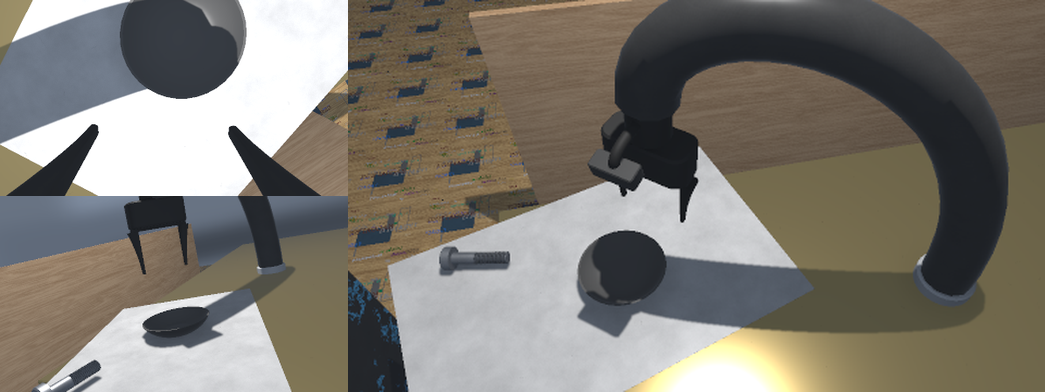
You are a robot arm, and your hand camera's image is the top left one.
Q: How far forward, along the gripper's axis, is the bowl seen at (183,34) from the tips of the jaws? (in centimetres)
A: 11.8
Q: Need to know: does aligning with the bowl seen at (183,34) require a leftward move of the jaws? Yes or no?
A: No.
